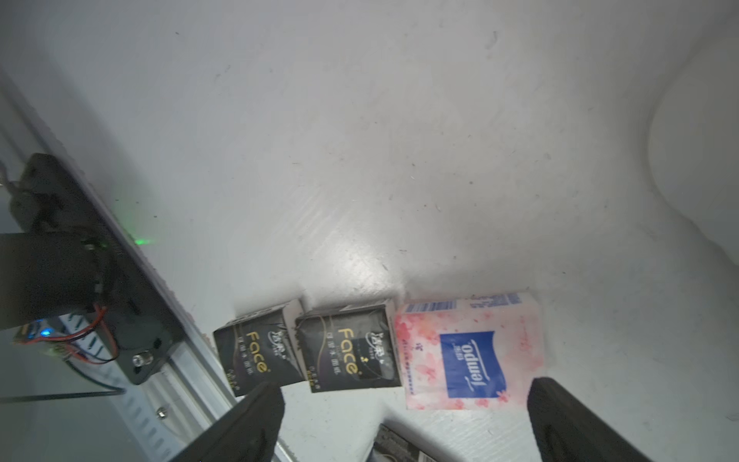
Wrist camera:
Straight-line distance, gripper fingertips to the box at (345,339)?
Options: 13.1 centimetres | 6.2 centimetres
6.2 centimetres

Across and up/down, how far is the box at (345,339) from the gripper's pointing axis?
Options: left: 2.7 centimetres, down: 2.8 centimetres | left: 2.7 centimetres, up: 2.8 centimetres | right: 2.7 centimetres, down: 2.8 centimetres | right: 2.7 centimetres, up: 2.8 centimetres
left: 2.7 centimetres, down: 2.8 centimetres

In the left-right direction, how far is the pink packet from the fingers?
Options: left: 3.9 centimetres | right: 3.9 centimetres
right: 3.9 centimetres

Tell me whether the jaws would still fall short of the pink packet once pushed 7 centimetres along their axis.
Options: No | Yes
No

